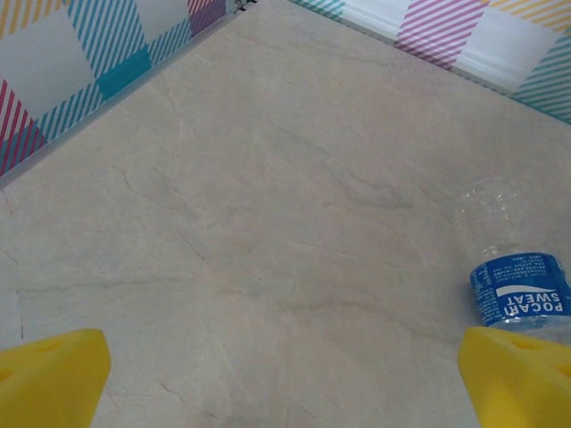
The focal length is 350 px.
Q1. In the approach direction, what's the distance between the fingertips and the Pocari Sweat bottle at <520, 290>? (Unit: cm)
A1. 13.1 centimetres along the approach axis.

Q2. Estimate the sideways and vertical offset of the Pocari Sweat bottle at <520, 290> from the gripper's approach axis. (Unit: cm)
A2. Shift 17.1 centimetres to the right and 8.5 centimetres down.

